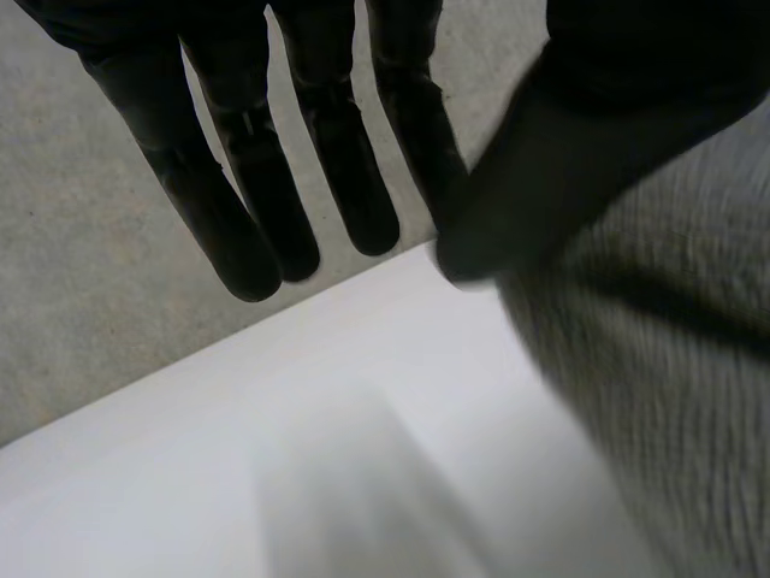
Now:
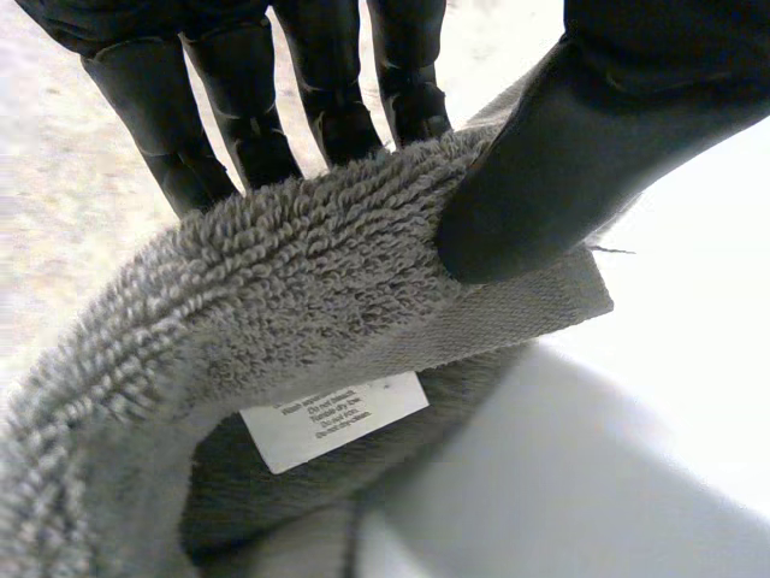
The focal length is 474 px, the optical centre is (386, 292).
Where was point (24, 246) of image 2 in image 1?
[110, 194]
